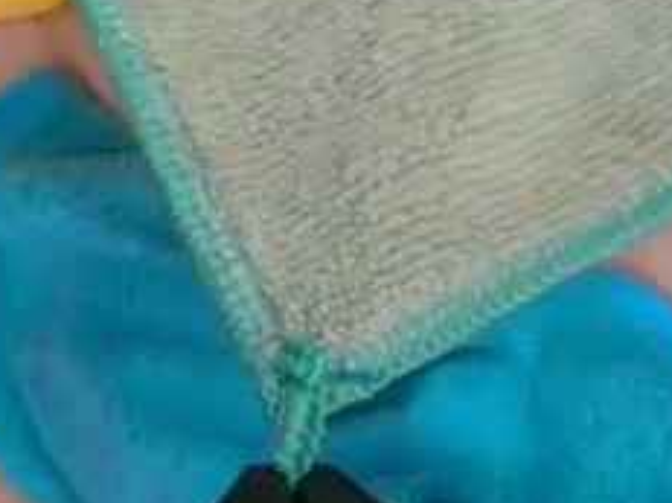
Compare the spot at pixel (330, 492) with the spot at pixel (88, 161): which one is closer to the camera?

spot at pixel (330, 492)

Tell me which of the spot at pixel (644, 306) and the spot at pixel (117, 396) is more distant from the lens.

spot at pixel (117, 396)

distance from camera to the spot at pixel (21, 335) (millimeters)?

282

